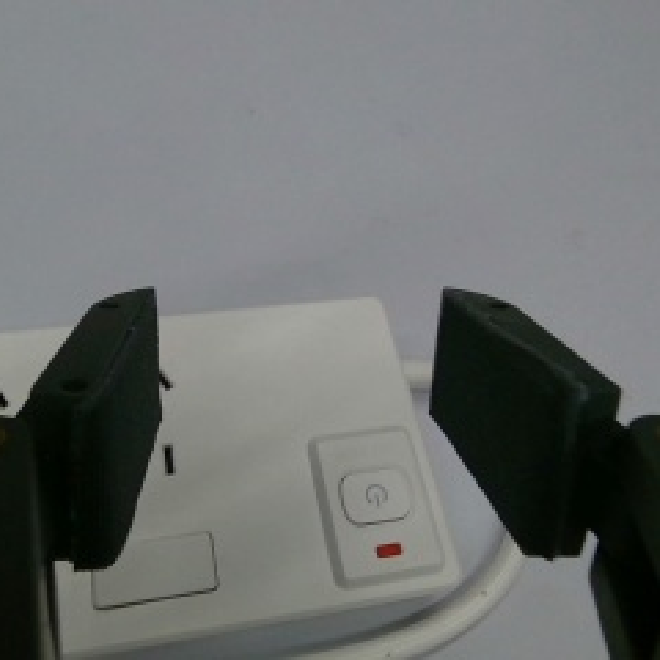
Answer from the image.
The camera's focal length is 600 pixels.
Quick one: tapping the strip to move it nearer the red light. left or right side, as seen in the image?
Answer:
Left
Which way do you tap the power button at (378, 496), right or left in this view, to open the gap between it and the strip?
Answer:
Right
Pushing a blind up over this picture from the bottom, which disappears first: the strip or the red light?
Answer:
The red light
